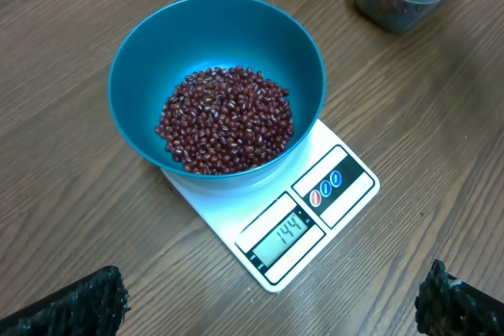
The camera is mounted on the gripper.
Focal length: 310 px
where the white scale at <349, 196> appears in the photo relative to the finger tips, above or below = Above
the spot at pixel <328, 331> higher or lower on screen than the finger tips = Lower
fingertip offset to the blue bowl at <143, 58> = Left 11.5 cm / up 4.4 cm / forward 21.2 cm
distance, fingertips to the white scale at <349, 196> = 22.0 cm
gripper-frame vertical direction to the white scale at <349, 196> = Down
